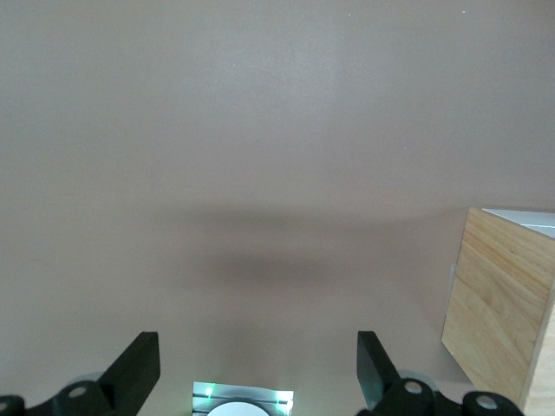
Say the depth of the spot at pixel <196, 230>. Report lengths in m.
0.583 metres
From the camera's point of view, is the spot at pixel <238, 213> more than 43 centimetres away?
Yes
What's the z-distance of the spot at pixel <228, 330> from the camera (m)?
0.627 metres
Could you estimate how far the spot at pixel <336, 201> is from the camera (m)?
0.567 metres
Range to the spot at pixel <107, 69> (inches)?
20.3 inches
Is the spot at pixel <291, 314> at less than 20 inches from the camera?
No
